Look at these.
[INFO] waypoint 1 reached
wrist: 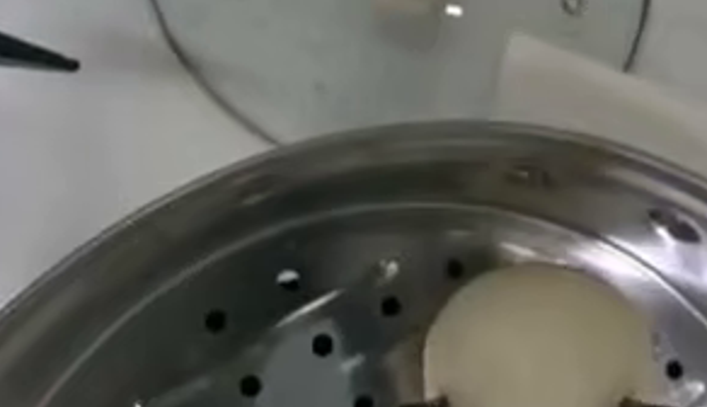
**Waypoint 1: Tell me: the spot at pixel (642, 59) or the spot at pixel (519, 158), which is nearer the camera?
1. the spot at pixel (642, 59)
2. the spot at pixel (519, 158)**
2

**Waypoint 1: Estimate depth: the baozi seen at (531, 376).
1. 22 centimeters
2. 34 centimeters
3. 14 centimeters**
1

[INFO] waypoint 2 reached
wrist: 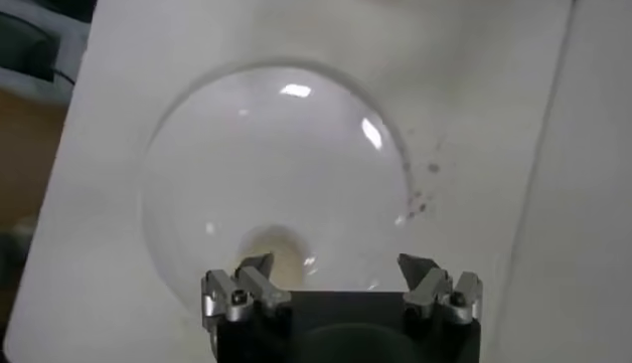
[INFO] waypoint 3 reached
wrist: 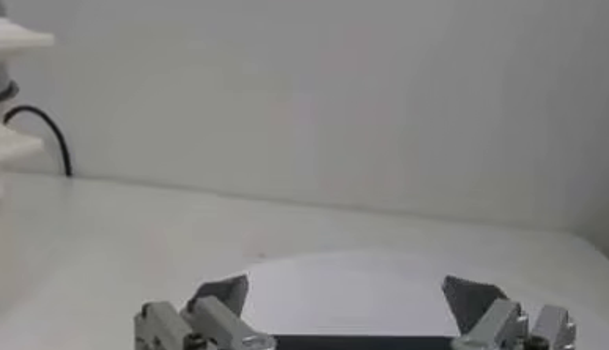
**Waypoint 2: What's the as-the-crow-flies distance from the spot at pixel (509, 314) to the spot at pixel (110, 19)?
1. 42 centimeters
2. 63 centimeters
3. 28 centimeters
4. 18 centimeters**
2

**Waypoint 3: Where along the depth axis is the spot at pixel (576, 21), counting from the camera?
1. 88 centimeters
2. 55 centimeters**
2

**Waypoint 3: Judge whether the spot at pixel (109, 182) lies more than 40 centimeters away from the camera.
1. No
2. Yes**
2

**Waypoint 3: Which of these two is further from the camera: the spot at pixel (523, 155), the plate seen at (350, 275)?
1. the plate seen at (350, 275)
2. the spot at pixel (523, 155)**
2

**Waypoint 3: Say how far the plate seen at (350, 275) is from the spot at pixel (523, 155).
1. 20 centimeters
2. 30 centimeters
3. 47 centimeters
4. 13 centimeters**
2

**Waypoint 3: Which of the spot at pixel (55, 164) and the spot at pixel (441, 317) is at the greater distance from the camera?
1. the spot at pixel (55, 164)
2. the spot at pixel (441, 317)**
1

